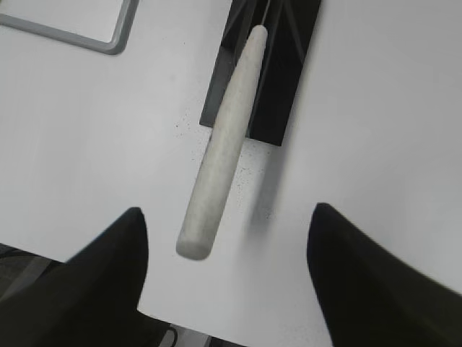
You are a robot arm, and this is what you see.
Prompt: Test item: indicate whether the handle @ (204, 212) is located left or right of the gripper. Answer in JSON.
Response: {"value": "left"}

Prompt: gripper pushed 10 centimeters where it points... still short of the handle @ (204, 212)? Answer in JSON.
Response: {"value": false}

